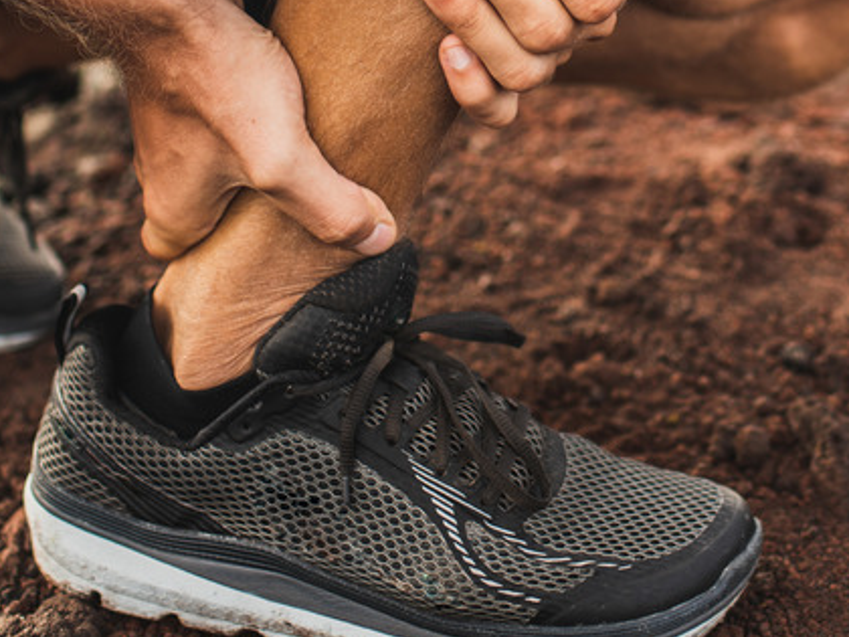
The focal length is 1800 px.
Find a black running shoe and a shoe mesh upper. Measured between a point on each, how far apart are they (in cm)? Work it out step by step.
Black running shoe: at (372, 506), depth ≈ 69.0 cm
Shoe mesh upper: at (381, 508), depth ≈ 68.9 cm
Gap in the image plane ≈ 0.3 cm
Depth gap = 69.0 - 68.9 = 0.1 cm
Distance = √(gap in the image plane² + depth gap²) = √(0.3² + 0.1²) = 0.3 cm
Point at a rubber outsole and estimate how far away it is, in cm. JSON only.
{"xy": [324, 631], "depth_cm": 69.4}
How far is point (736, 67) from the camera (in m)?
0.931
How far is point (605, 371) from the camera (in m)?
0.840
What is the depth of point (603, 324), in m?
0.878
